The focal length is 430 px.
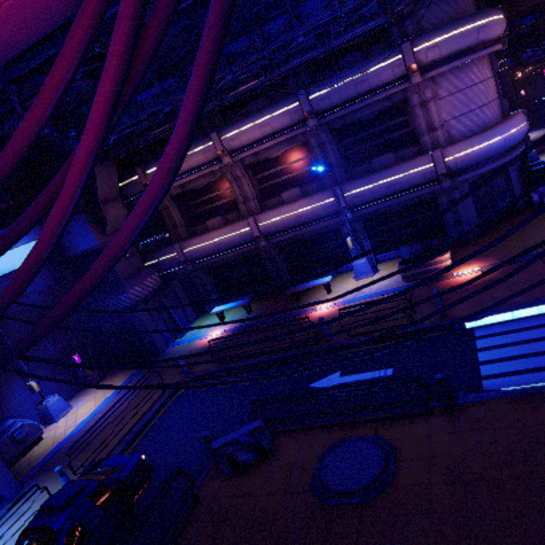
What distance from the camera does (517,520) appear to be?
7128 millimetres

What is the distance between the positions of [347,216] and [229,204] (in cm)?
704

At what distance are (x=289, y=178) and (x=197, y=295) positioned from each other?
9912mm

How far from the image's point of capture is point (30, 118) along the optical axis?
103 inches

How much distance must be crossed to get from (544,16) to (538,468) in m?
28.4

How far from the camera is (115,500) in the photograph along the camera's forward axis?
11200 mm

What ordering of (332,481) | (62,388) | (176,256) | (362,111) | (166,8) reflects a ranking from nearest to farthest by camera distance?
1. (166,8)
2. (332,481)
3. (362,111)
4. (62,388)
5. (176,256)

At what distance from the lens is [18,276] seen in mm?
2984

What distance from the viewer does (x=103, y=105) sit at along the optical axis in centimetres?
228

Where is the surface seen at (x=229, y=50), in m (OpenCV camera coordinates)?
(-1.25, -6.79, 13.36)

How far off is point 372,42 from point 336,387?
15.7 metres

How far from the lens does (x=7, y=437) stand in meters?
17.9

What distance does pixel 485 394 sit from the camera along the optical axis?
10.3 meters

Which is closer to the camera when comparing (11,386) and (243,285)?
(11,386)

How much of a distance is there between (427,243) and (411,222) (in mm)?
1303

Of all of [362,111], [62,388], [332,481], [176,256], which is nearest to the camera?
[332,481]

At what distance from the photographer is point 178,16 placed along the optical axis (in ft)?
41.9

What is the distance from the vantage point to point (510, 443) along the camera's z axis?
28.3 feet

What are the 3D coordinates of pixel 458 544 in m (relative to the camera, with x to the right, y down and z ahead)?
(3.28, 4.77, 7.20)

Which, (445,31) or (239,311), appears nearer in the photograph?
(445,31)

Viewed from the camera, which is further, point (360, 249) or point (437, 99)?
point (360, 249)

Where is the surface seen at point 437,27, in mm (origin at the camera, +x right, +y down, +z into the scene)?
(6811, -10036, 17285)

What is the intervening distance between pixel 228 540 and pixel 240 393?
6.70 meters
